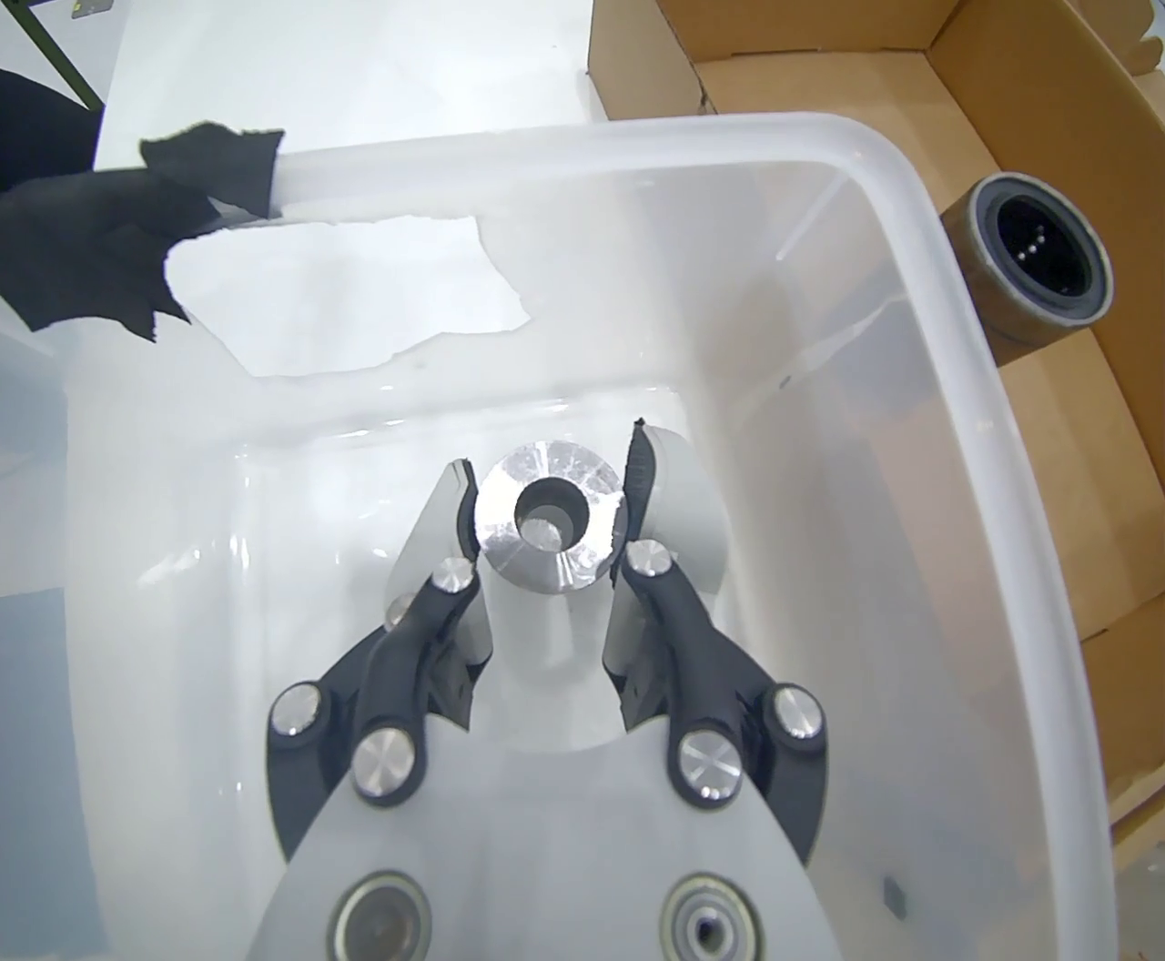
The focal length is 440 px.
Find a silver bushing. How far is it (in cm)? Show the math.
Pixel: (545, 570)
Opposite edges: (548, 441), (548, 594)
Apparent span = 594 − 441 = 153 px
Physical span ≈ 3.7 cm
Depth = focal length × physical span ÷ apparent span = 440 × 3.7 ÷ 153 = 10.6 cm
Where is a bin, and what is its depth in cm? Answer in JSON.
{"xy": [957, 301], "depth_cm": 7.1}
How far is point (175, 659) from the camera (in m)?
0.13
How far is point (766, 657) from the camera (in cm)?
14.0
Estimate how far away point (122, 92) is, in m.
0.20
